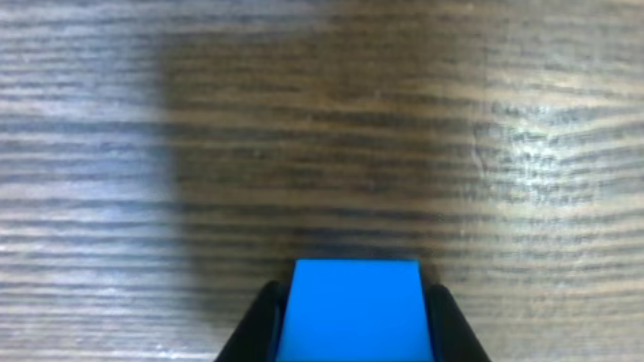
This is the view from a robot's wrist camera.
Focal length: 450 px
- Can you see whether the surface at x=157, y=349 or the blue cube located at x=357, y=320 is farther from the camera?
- The surface at x=157, y=349
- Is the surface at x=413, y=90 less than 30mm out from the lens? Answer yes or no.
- No
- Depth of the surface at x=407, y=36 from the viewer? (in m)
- Approximately 0.074m
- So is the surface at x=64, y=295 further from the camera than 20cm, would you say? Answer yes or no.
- No
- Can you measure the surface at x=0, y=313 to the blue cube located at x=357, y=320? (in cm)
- Approximately 8.6cm
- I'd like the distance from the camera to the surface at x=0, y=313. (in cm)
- Approximately 10.9cm
